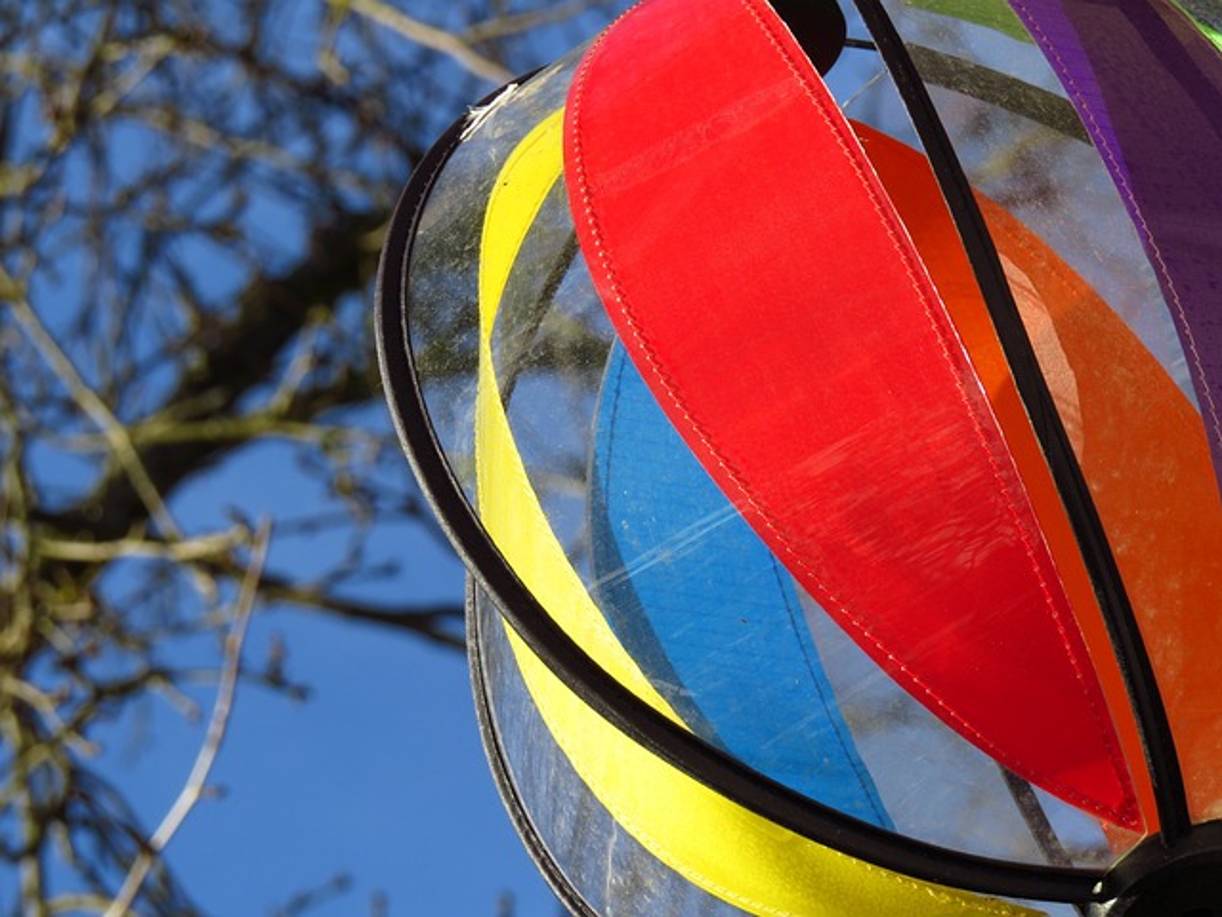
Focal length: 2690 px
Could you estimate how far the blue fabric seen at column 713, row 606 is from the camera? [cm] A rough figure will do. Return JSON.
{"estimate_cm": 71}
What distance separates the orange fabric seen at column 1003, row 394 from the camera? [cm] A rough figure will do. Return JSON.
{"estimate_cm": 74}
